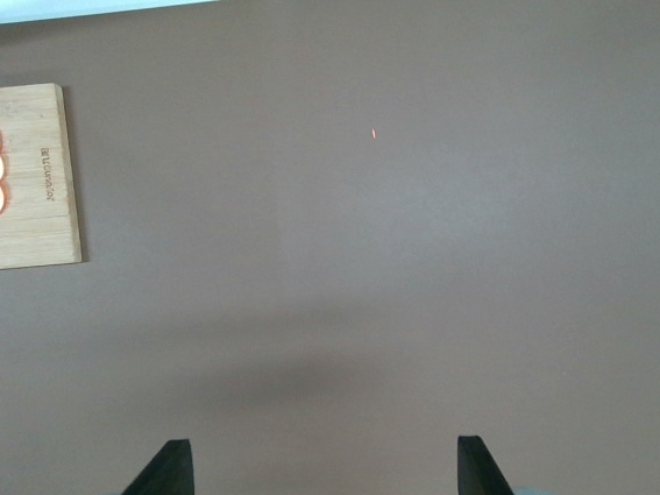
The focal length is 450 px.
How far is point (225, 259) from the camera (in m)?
0.612
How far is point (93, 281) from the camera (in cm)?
61.9
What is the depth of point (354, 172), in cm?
59.9
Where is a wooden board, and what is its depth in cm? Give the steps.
Pixel: (35, 230)
Endpoints: (15, 87), (31, 266)
Apparent size = √((31 - 15)² + (266 - 87)²) = 180 px
Actual size ≈ 23.6 cm
Depth = focal length × actual size / apparent size = 450 × 23.6 / 180 = 59.0 cm
